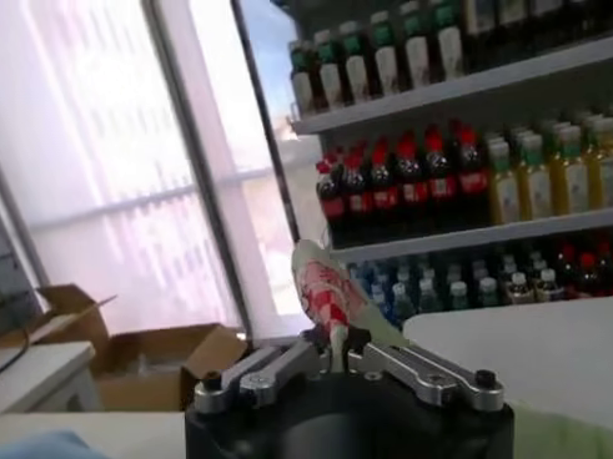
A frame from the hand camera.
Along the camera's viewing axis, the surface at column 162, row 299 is 7.3ft out.
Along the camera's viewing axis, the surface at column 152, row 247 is 7.0ft out.
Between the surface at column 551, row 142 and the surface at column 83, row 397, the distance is 3.7ft.
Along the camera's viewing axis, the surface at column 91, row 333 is 7.1ft out.
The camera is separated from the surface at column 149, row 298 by 7.4ft.
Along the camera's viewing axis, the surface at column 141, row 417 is 1.7ft out.
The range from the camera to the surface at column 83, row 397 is 2.4ft.
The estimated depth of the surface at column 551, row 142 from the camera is 3.2ft.
